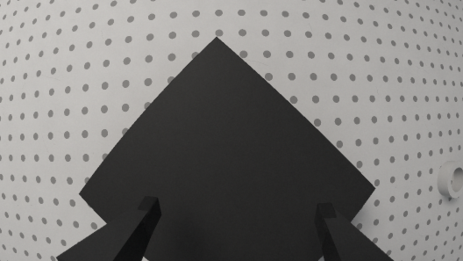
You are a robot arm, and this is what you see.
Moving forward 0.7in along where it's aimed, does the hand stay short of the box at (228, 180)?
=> yes
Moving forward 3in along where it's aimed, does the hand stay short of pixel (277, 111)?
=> no
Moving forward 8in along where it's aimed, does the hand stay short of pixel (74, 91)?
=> no
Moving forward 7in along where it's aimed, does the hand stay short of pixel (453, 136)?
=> no
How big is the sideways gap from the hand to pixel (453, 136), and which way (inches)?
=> right 11.0in
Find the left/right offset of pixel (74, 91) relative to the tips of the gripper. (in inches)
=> left 6.7in
